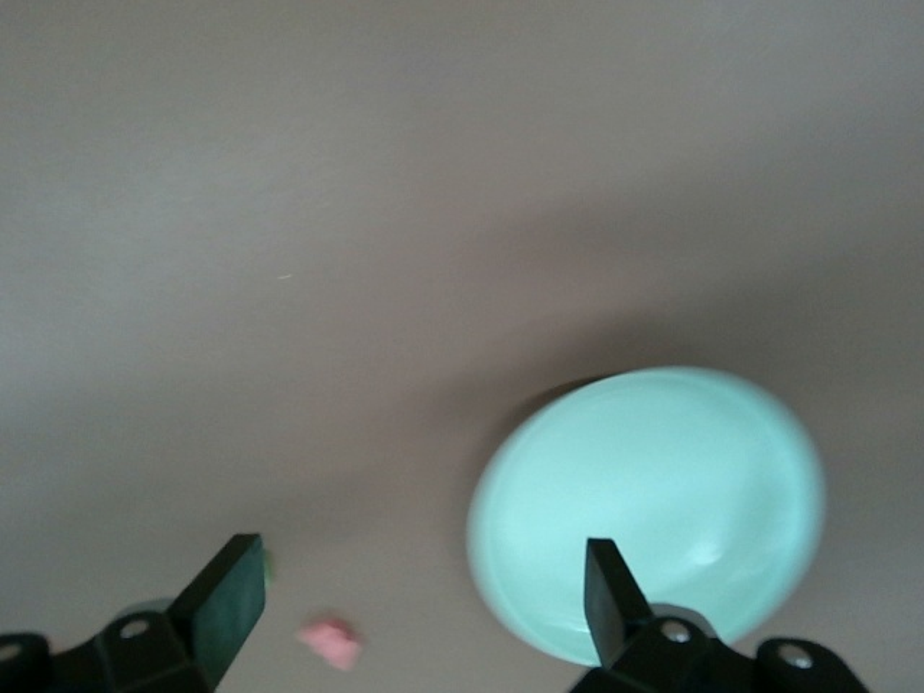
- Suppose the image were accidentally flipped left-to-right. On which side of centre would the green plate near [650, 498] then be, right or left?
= left
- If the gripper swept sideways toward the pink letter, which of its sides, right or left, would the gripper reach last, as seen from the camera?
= left
